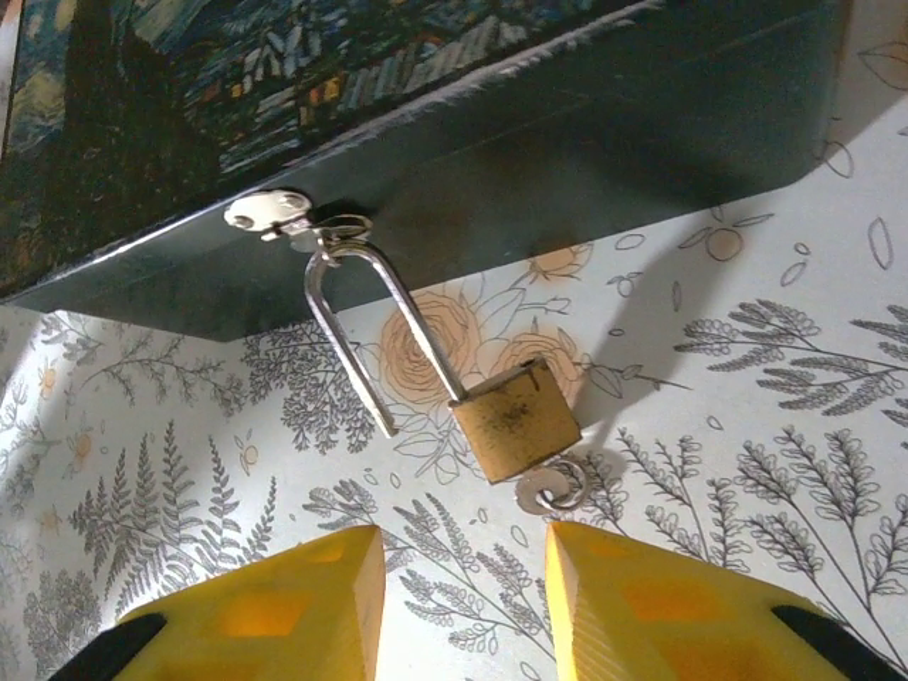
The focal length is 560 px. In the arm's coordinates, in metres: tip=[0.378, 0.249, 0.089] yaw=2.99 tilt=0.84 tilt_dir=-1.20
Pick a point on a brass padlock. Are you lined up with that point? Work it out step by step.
Brass padlock: at (515, 422)
Spot straight below the gripper: (590, 523)
Offset right in the picture ≈ -0.011 m
Offset up in the picture ≈ 0.028 m
Picture right, in the arm's axes = (cos(yaw), sin(yaw)) = (cos(2.99), sin(2.99)) = (-0.989, 0.151)
Picture up, in the arm's axes = (-sin(yaw), cos(yaw)) = (-0.151, -0.989)
Move = offset right * picture right + offset up * picture up = -0.011 * (-0.989, 0.151) + 0.028 * (-0.151, -0.989) = (0.007, -0.029) m
New position = tip + move = (0.378, 0.249) + (0.007, -0.029) = (0.385, 0.220) m
Distance to move = sqrt(0.007^2 + (-0.029)^2) = 0.030 m
Lined up (within 0.02 m)? 0.030 >= 0.02, so no
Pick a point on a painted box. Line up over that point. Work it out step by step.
Painted box: at (284, 85)
Spot straight below the gripper: (590, 523)
Offset right in the picture ≈ -0.034 m
Offset up in the picture ≈ 0.096 m
Picture right, in the arm's axes = (cos(yaw), sin(yaw)) = (cos(2.99), sin(2.99)) = (-0.989, 0.151)
Picture up, in the arm's axes = (-sin(yaw), cos(yaw)) = (-0.151, -0.989)
Move = offset right * picture right + offset up * picture up = -0.034 * (-0.989, 0.151) + 0.096 * (-0.151, -0.989) = (0.019, -0.100) m
New position = tip + move = (0.378, 0.249) + (0.019, -0.100) = (0.397, 0.149) m
Distance to move = sqrt(0.019^2 + (-0.100)^2) = 0.102 m
Already lined up (within 0.02 m)? 0.102 >= 0.02, so no
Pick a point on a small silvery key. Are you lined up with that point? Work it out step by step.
Small silvery key: at (551, 490)
Spot straight below the gripper: (590, 523)
Offset right in the picture ≈ -0.011 m
Offset up in the picture ≈ 0.010 m
Picture right, in the arm's axes = (cos(yaw), sin(yaw)) = (cos(2.99), sin(2.99)) = (-0.989, 0.151)
Picture up, in the arm's axes = (-sin(yaw), cos(yaw)) = (-0.151, -0.989)
Move = offset right * picture right + offset up * picture up = -0.011 * (-0.989, 0.151) + 0.010 * (-0.151, -0.989) = (0.009, -0.012) m
New position = tip + move = (0.378, 0.249) + (0.009, -0.012) = (0.387, 0.237) m
Distance to move = sqrt(0.009^2 + (-0.012)^2) = 0.015 m
Lined up (within 0.02 m)? 0.015 < 0.02, so yes
